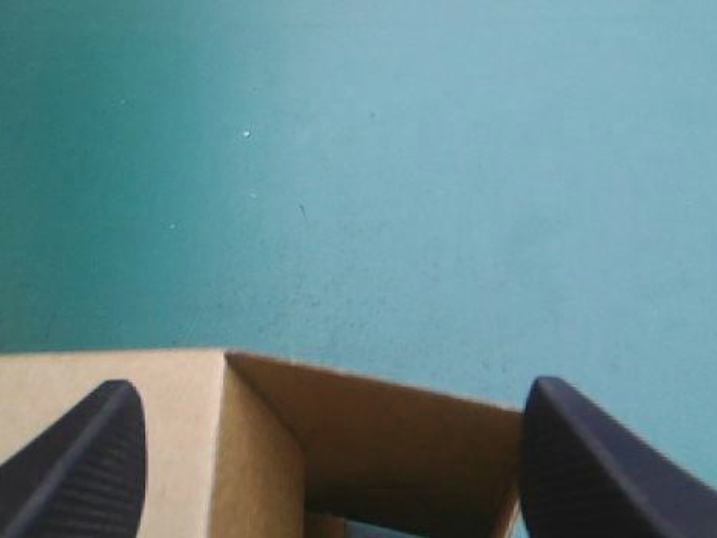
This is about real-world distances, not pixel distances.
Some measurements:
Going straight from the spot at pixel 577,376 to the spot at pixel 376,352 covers 11 cm.
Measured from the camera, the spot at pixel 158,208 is 49 cm away.
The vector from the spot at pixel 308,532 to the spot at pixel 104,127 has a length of 30 cm.
